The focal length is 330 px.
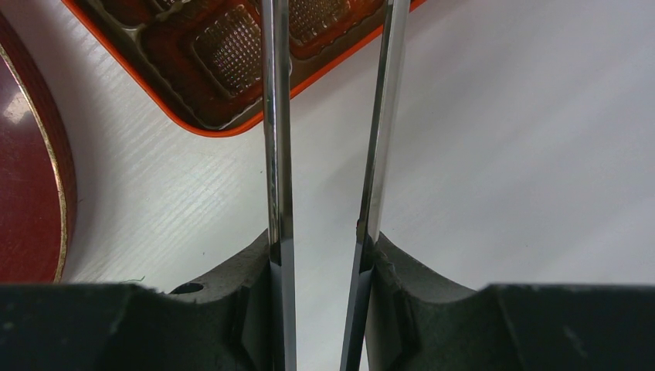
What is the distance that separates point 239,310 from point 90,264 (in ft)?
0.647

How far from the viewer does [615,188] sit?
0.224m

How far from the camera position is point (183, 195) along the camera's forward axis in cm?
19.1

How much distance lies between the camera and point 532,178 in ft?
0.702

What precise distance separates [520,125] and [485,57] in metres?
0.048

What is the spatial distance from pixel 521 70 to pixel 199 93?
6.75 inches

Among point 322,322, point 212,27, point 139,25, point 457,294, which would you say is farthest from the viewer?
point 322,322

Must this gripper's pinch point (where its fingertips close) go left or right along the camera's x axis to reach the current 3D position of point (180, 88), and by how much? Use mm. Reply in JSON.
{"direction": "left", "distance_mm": 55}

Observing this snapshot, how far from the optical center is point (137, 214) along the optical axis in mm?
192

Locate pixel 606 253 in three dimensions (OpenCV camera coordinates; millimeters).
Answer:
(209, 49, 246)

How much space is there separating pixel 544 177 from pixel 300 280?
17.3 cm

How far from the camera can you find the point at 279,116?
0.087 meters

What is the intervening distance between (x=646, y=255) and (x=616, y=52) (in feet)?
0.535

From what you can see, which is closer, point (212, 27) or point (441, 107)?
point (212, 27)

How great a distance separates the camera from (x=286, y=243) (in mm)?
113

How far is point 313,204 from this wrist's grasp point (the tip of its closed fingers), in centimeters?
5.3

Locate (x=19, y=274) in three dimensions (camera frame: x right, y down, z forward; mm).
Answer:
(-179, 51, 194)

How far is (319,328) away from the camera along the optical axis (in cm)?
24.1

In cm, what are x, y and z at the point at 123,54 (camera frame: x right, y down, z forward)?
(-6.7, -4.4, 11.0)

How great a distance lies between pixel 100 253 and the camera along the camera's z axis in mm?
199

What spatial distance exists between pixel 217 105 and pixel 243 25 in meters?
0.042

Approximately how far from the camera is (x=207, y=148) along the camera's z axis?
0.597 ft

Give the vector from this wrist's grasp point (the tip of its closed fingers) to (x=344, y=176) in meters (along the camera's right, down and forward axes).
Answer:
(0.012, -0.023, 0.048)

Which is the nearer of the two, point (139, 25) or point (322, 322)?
point (139, 25)

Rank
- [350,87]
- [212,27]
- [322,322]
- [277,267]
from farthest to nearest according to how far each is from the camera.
[322,322] > [350,87] > [212,27] > [277,267]

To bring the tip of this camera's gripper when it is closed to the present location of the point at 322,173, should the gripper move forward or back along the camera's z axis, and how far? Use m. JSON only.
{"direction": "forward", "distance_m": 0.046}

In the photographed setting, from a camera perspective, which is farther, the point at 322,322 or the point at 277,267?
the point at 322,322
